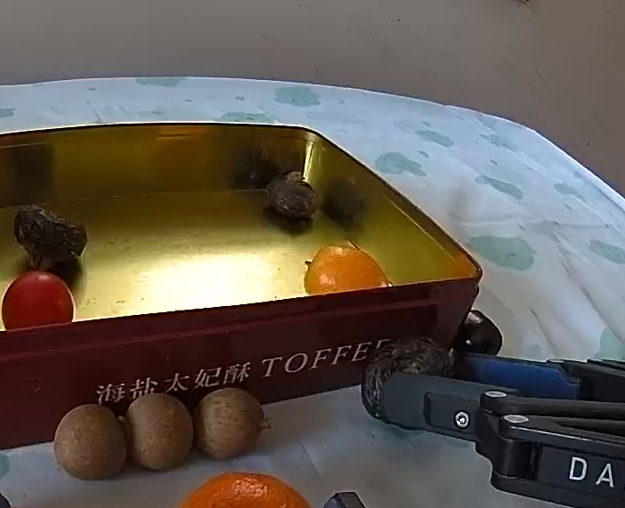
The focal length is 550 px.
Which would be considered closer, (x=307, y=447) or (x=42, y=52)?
(x=307, y=447)

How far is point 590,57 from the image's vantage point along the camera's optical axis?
1061 millimetres

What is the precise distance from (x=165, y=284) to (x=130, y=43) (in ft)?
1.69

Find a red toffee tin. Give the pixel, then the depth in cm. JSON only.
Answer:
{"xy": [161, 366], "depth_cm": 17.4}

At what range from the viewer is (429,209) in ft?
1.42

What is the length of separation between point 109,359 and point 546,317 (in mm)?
284

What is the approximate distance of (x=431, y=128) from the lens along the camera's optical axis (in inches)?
26.57

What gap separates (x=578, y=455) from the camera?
12.2 centimetres

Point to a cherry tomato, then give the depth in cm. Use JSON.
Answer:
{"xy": [37, 298], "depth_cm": 19.4}

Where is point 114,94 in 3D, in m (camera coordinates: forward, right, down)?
(0.512, -0.189, -0.167)

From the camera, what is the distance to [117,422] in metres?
0.16

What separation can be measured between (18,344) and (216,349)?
0.220 feet

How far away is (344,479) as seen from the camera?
190 millimetres

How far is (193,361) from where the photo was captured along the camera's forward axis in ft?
0.59

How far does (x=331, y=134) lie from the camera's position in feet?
1.77

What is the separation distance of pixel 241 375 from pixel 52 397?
0.07 metres

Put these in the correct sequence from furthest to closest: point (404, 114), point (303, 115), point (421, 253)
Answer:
point (404, 114), point (303, 115), point (421, 253)

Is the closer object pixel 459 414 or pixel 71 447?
pixel 71 447

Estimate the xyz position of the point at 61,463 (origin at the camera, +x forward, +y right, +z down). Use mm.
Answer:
(150, -78, 65)
